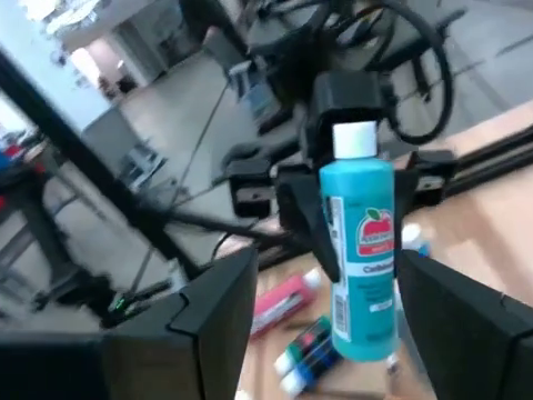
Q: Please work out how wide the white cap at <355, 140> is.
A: 28 mm
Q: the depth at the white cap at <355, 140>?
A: 235 mm
